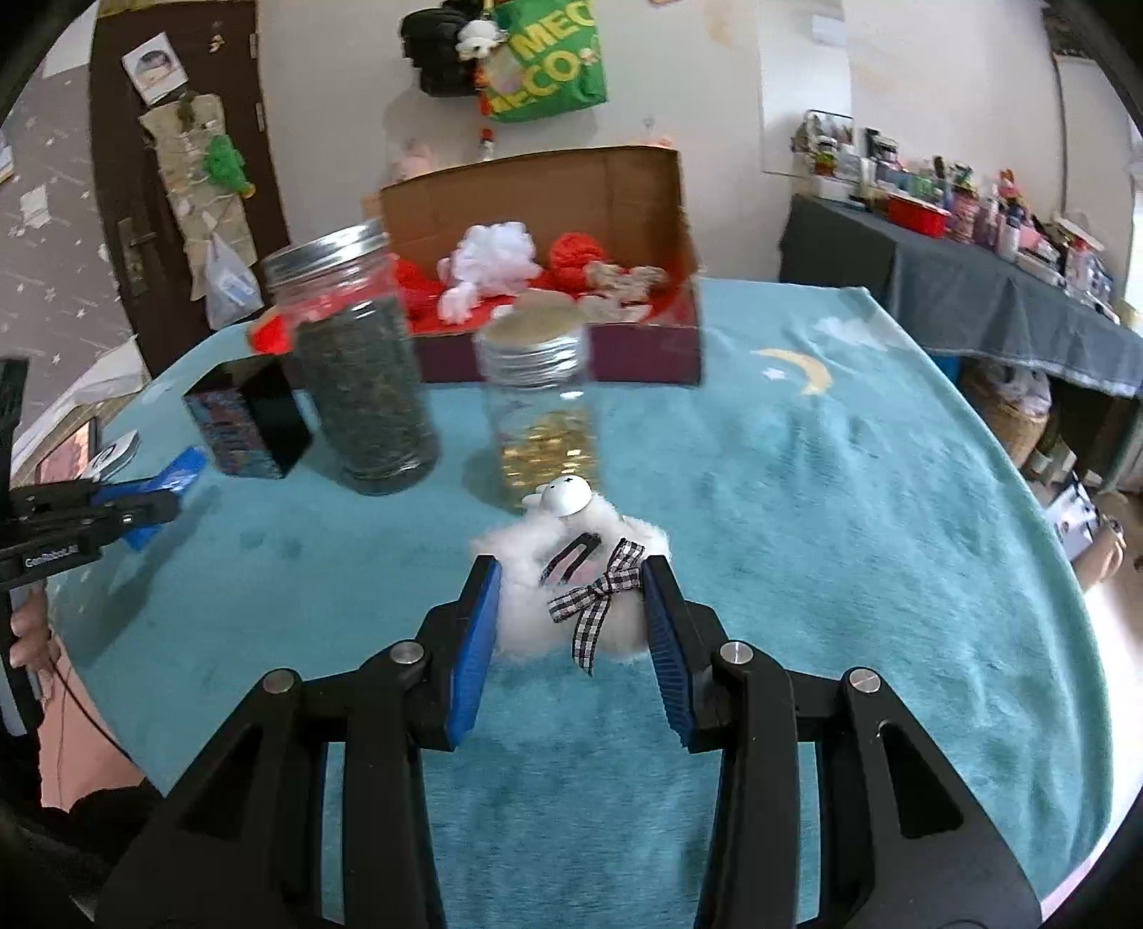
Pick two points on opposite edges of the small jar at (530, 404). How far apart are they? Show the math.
Real size ~ 4.0 cm
Edge pixels: (488, 413), (591, 393)
Apparent size = sqrt((591 - 488)**2 + (413 - 393)**2) = 105 px
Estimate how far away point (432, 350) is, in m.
0.267
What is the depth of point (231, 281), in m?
1.037
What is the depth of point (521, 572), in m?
0.122
